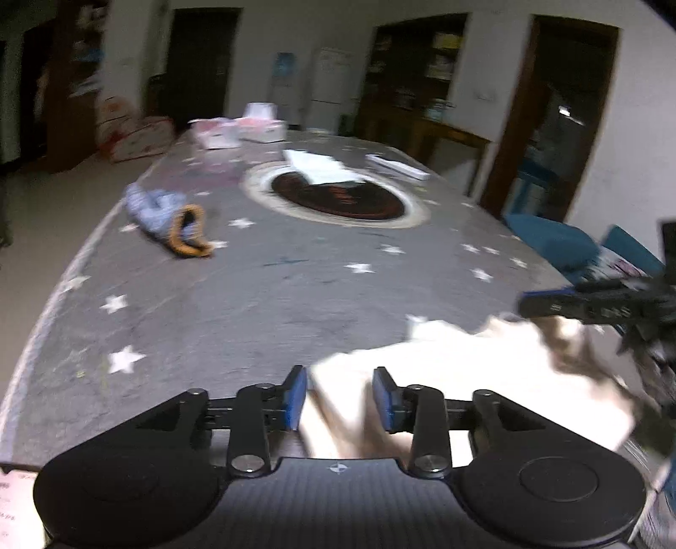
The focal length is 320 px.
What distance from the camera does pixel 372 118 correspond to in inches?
100.53

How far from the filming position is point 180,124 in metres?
3.643

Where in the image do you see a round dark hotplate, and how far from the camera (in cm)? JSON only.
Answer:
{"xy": [338, 199], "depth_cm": 49.2}

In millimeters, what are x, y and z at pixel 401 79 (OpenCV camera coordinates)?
(797, -2834, 3317)

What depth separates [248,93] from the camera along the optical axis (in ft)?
12.473

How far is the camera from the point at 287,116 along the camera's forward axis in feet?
13.670

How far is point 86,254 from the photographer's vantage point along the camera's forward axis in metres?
0.251

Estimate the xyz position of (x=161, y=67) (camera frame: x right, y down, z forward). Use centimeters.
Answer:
(-256.0, -327.8, 302.8)

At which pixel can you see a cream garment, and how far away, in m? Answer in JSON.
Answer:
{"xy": [461, 380], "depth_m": 0.197}

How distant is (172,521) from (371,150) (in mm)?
986

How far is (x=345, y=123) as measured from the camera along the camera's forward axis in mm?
4194

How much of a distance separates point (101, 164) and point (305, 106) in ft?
9.476

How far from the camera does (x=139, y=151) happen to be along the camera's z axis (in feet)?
8.263

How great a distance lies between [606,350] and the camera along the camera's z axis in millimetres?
297

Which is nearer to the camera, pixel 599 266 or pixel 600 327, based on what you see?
pixel 600 327

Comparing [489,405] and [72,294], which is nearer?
[489,405]

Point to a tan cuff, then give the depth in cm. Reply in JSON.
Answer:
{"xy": [177, 221], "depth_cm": 25.6}

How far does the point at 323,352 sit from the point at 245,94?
4.895m

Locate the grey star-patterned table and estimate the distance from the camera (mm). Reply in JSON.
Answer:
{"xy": [275, 296], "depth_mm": 262}

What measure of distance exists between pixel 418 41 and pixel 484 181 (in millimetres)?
2272

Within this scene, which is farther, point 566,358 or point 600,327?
point 600,327
